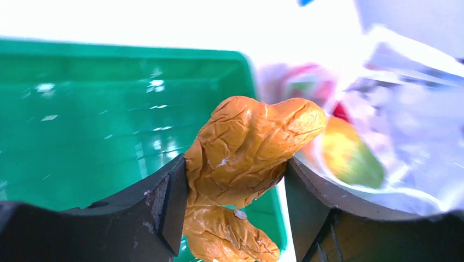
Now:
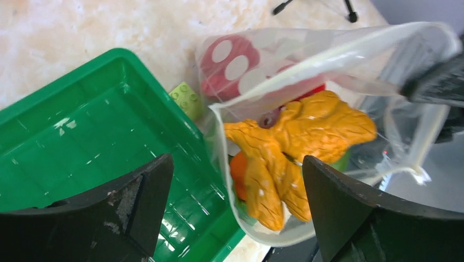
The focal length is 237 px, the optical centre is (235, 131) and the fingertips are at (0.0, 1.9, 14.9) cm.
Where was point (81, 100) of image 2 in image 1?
[184, 74]
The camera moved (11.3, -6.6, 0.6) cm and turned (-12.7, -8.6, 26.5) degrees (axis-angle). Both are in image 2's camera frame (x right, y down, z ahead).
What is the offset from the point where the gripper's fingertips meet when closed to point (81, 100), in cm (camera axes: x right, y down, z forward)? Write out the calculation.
In image 1: (184, 74)
Lens distortion: small
Corrected for the turn = (184, 74) rotated by (12.7, 8.6, -26.5) degrees = (184, 42)
Shift in x = 184 - 81 = 103 px
Pixels from centre = 184 - 235 = -51 px
Depth = (focal length · move right - pixels from centre · move ahead) / shift = (237 · 11.3 - (-51) · 0.6) / 103 = (2678.1 - (-30.6)) / 103 = 2708.7 / 103 = 26.3 cm
Right of the camera ≈ -17.4 cm
Down from the camera ≈ -3.4 cm
From the fingertips = (right, down, depth) - fingertips = (-17.4, -3.4, 26.3) - (0.0, 1.9, 14.9) = (-17.4, -5.3, 11.4) cm
Is that point where the fingertips would close? no
